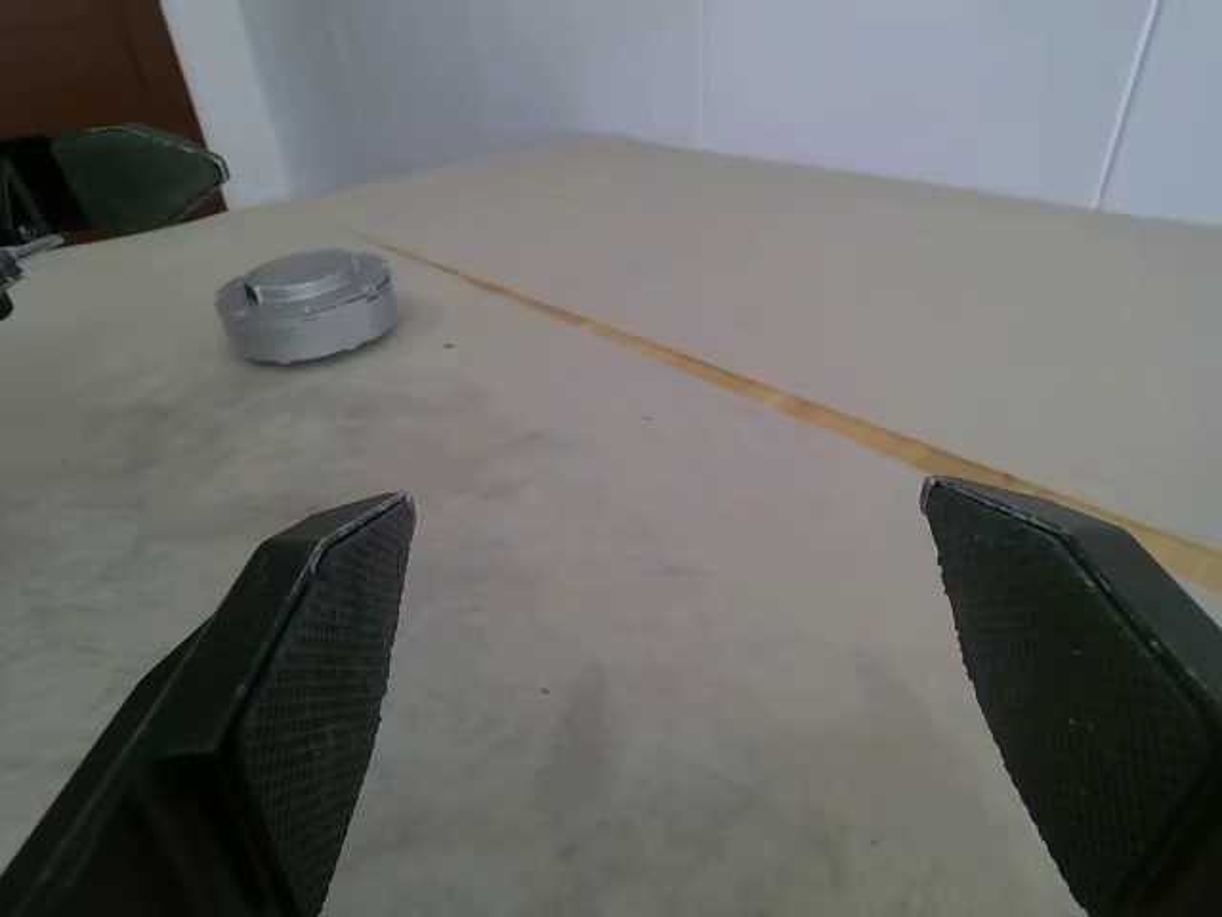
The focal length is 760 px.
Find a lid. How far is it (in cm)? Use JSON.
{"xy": [304, 308], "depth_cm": 34.7}
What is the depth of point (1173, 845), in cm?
6.0
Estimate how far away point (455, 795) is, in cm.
15.4
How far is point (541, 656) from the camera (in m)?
0.18
